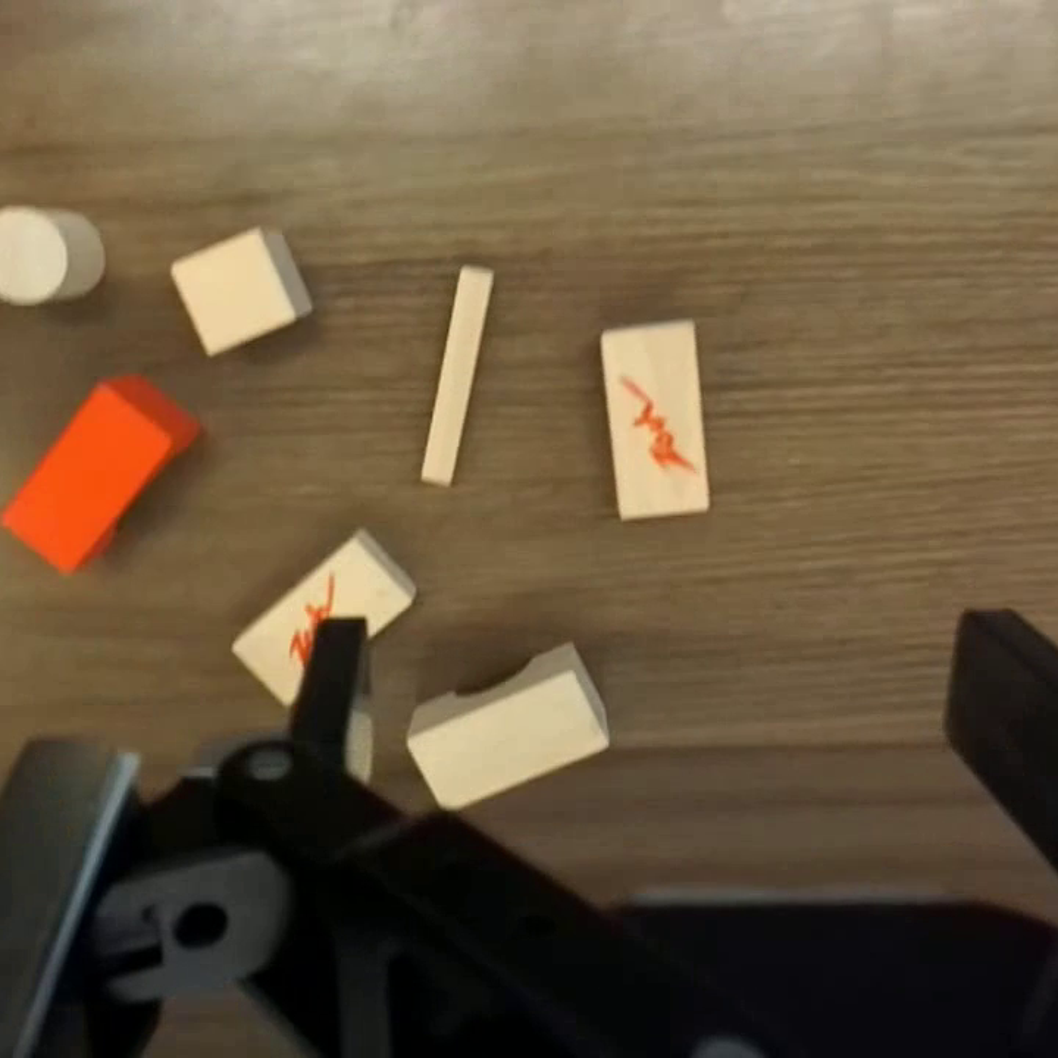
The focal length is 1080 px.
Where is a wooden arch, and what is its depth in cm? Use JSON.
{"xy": [509, 729], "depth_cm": 34.7}
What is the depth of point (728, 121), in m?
0.32
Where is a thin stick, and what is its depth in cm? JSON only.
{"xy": [459, 378], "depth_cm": 34.0}
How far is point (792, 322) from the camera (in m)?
0.34
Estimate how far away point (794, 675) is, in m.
0.37
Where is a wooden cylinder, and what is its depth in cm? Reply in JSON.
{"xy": [40, 257], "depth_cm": 31.3}
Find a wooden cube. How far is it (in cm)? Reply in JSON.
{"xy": [241, 290], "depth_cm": 31.6}
